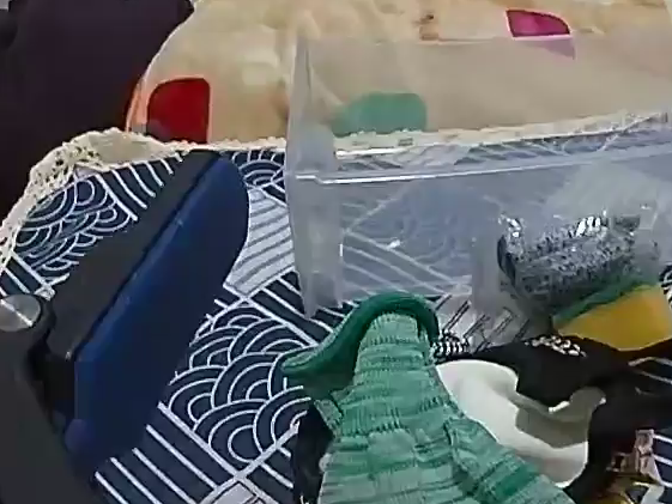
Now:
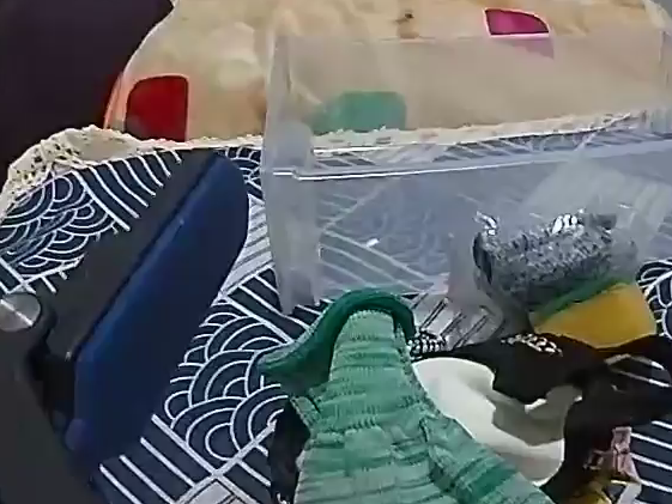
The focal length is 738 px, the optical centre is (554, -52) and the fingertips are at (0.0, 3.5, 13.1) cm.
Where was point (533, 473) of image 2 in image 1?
[556, 475]
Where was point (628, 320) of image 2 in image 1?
[651, 322]
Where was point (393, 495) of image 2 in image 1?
[416, 497]
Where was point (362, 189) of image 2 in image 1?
[385, 192]
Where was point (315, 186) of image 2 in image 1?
[339, 188]
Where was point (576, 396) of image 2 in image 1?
[600, 399]
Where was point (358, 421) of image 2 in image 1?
[382, 424]
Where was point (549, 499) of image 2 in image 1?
[572, 501]
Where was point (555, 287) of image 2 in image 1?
[578, 290]
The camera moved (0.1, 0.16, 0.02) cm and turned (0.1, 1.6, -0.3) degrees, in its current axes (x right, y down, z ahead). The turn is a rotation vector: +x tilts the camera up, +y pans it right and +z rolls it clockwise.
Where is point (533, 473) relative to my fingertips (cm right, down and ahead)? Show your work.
Match in image 1: (556, 475)
Lens distortion: too large to triangulate
Estimated depth ≈ 18.4 cm
Right of the camera ≈ -0.7 cm
Down from the camera ≈ 16.1 cm
Offset = (right, down, depth) − fingertips = (-0.7, 16.1, 18.4) − (0.0, 3.5, 13.1) = (-0.7, 12.6, 5.3) cm
Between the fingers? no
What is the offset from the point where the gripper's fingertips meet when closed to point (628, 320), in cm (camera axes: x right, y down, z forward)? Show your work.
Match in image 1: (651, 322)
Lens distortion: too large to triangulate
Estimated depth ≈ 23.8 cm
Right of the camera ≈ 2.6 cm
Down from the camera ≈ 13.2 cm
Offset = (right, down, depth) − fingertips = (2.6, 13.2, 23.8) − (0.0, 3.5, 13.1) = (2.6, 9.7, 10.7) cm
Between the fingers? no
